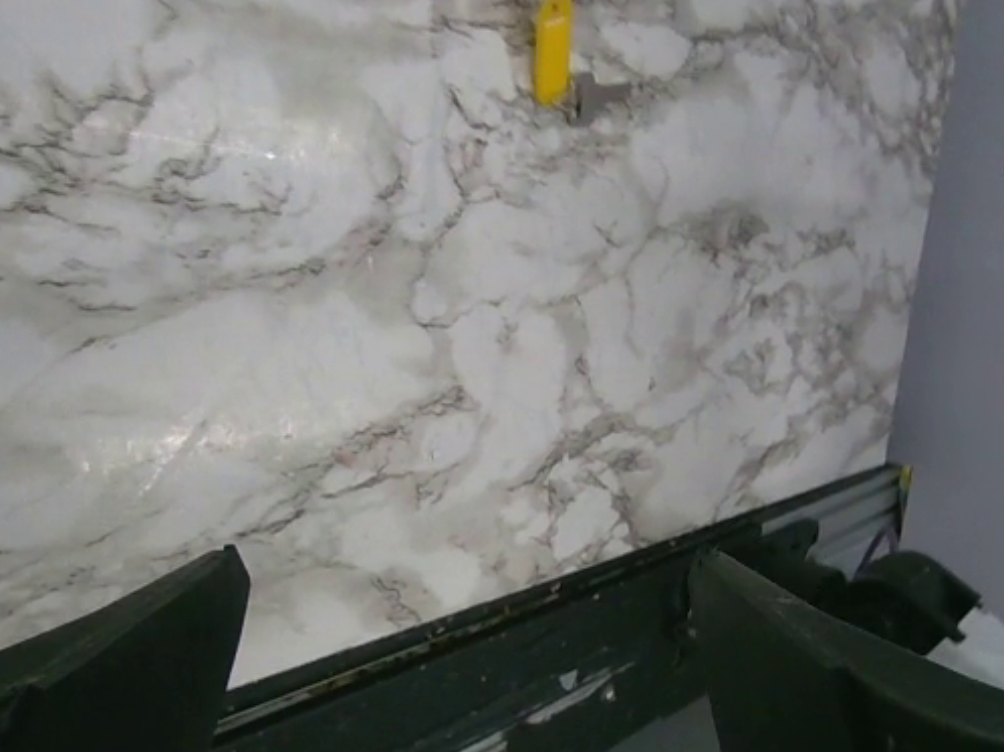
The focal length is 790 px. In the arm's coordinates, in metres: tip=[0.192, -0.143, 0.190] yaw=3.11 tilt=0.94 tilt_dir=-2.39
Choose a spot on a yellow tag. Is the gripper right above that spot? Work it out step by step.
Yellow tag: at (555, 23)
Spot straight below the gripper: (120, 429)
Offset right in the image: about 0.196 m
Offset up in the image: about 0.158 m
Image right, in the arm's axes = (cos(yaw), sin(yaw)) = (cos(3.11), sin(3.11)) = (-1.000, 0.032)
Image up, in the arm's axes = (-sin(yaw), cos(yaw)) = (-0.032, -1.000)
Move = offset right * image right + offset up * image up = 0.196 * (-1.000, 0.032) + 0.158 * (-0.032, -1.000) = (-0.201, -0.152) m
Target = tip + move = (0.192, -0.143) + (-0.201, -0.152) = (-0.009, -0.295) m
Distance to move = sqrt((-0.201)^2 + (-0.152)^2) = 0.252 m
Lined up (within 0.02 m)? 0.252 >= 0.02, so no
